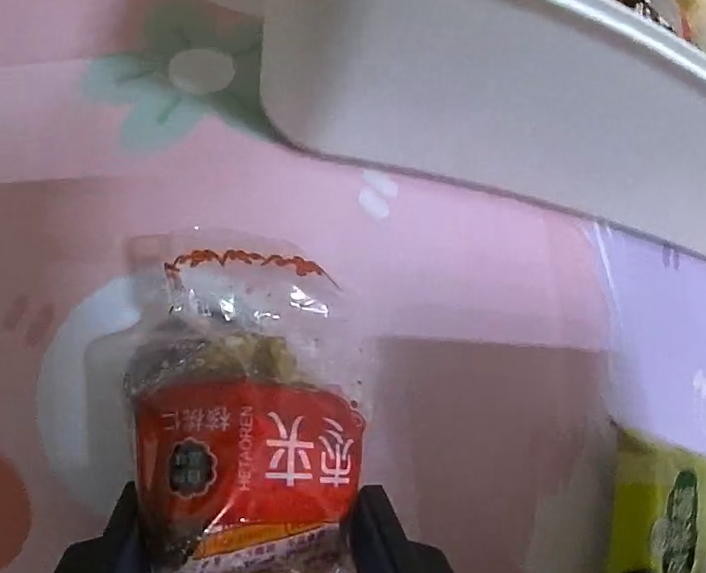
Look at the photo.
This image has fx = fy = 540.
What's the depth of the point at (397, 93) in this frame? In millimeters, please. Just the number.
129

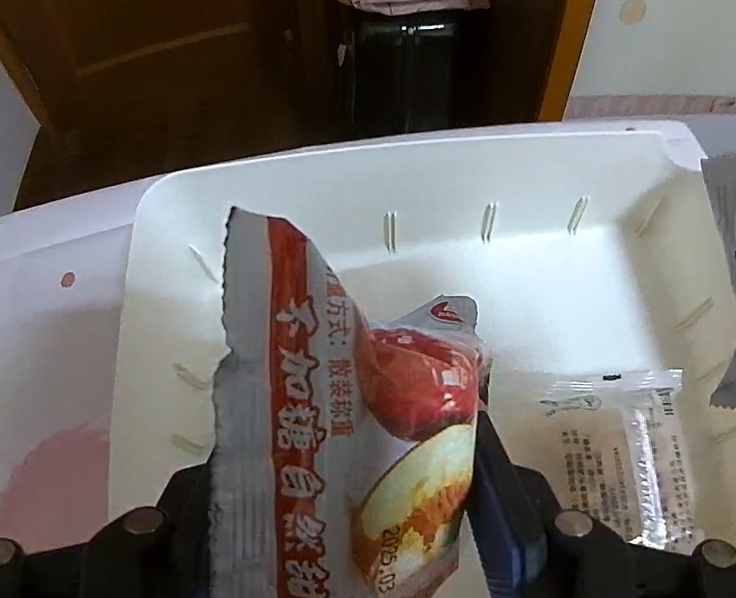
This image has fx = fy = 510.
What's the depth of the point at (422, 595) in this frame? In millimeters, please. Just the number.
86

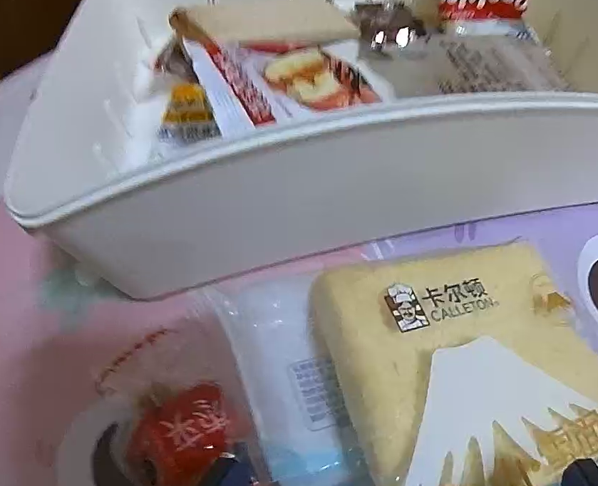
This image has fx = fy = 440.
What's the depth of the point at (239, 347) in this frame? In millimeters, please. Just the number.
138

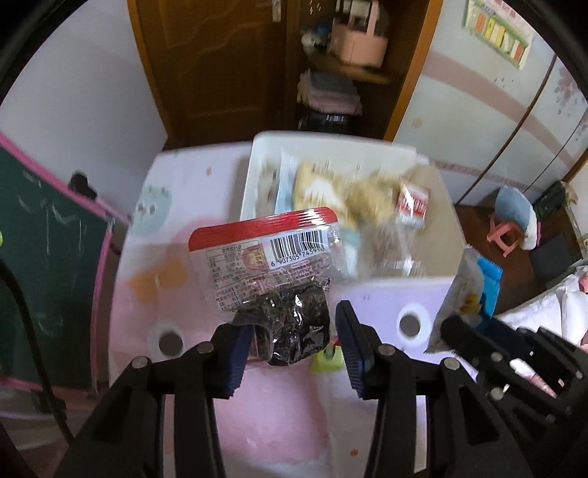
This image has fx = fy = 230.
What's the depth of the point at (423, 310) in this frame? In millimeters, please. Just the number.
312

